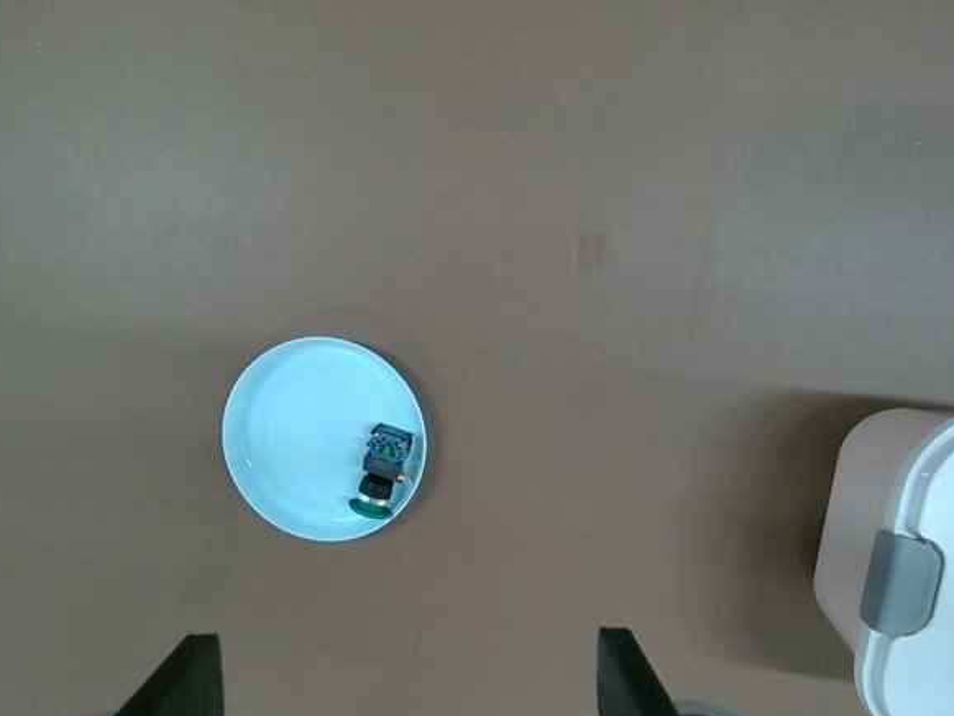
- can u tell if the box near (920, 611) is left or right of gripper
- Measured against the claw, the box lies right.
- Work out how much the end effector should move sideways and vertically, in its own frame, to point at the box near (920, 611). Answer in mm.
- The sideways and vertical offset from the gripper's axis to the box near (920, 611) is 310 millimetres right and 94 millimetres down.
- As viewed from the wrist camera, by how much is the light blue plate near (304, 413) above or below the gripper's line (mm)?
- The TCP, moving up or down in the tool frame to center on the light blue plate, needs to go 15 millimetres up.
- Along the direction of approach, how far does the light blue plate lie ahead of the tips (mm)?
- Moving straight along its axis, the tool tip reaches the level of the light blue plate after 416 millimetres.
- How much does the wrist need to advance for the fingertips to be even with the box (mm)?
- The approach-axis offset between the TCP and the box is 235 millimetres.
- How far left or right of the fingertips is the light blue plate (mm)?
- Relative to the jaws, the side-to-side position of the light blue plate is 125 millimetres left.
